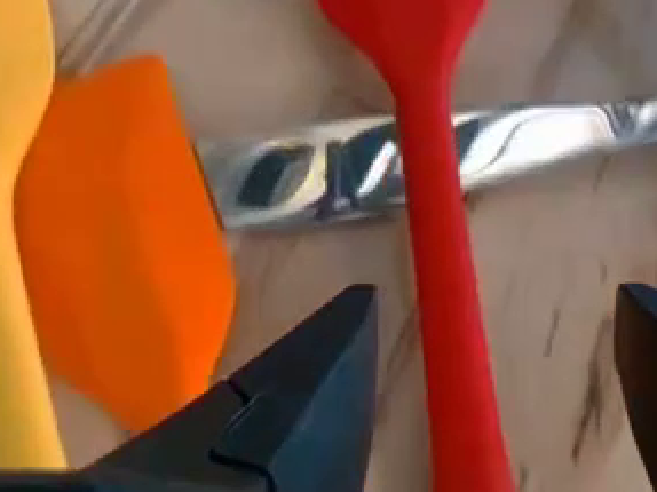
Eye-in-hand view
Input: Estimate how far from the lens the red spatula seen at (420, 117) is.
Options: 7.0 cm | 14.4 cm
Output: 14.4 cm
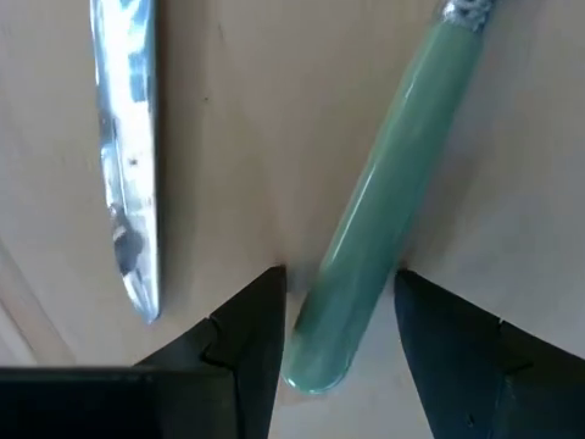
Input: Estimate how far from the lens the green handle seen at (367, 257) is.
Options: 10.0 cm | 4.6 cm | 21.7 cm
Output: 10.0 cm
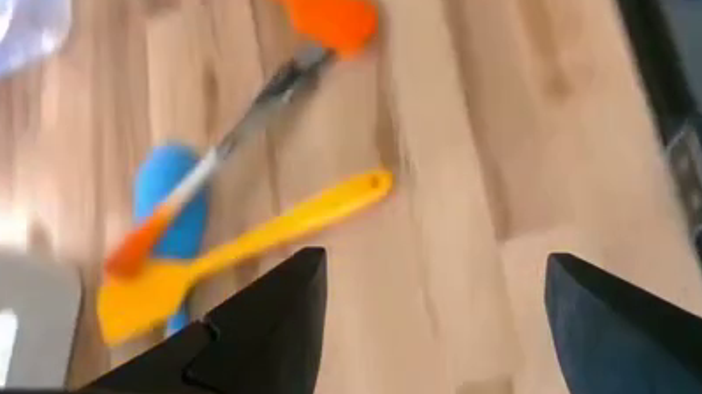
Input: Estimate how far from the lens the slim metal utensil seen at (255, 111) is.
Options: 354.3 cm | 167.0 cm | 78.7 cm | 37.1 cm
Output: 37.1 cm
